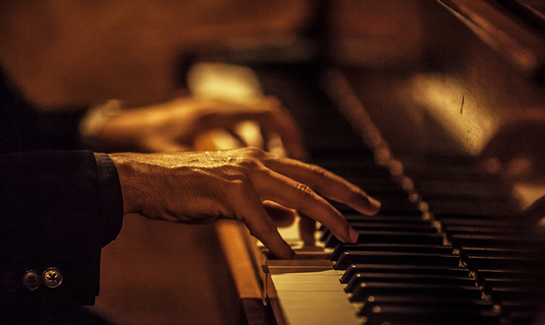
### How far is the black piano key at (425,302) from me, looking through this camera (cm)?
50.1 cm

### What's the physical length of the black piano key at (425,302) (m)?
0.090 m

